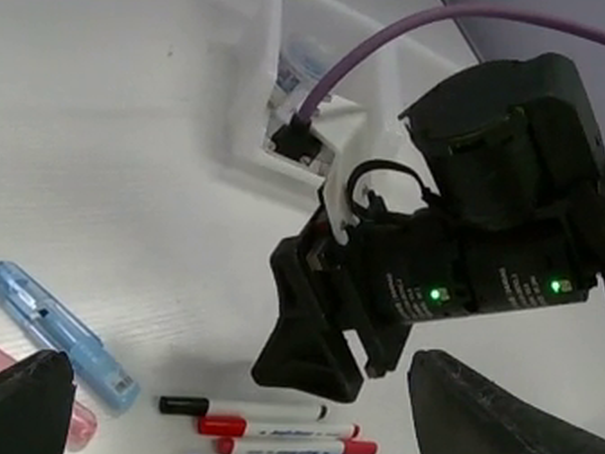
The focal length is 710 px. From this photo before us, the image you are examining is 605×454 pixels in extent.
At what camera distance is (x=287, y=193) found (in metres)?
0.602

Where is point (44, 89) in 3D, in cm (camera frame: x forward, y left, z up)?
(52.7, 19.4, 10.3)

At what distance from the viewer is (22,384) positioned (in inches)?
4.62

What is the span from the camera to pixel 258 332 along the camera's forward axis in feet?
1.665

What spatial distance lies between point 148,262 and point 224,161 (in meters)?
0.130

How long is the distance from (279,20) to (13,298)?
1.038ft

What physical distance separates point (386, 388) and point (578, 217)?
0.911ft

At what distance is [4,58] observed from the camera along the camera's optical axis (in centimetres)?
52.3

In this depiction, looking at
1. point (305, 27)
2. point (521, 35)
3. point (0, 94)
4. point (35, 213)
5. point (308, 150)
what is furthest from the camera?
point (521, 35)

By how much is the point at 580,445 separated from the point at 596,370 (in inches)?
26.17

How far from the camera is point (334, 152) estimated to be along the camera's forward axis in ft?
1.194

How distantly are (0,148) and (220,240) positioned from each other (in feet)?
0.554

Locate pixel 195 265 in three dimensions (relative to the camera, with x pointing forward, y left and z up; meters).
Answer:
(0.511, 0.079, -0.029)

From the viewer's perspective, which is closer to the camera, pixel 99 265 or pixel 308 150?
pixel 308 150

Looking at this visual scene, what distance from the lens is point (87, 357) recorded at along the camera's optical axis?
416 millimetres

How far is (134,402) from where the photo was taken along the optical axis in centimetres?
42.6

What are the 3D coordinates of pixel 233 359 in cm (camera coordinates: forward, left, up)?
(48.3, 4.9, -9.2)

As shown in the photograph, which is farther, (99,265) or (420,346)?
(420,346)

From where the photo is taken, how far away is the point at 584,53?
0.875 m

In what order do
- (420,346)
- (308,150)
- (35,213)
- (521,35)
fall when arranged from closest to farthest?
(308,150) → (35,213) → (420,346) → (521,35)

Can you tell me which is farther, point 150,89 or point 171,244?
point 150,89

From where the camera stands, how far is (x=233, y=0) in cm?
71.7
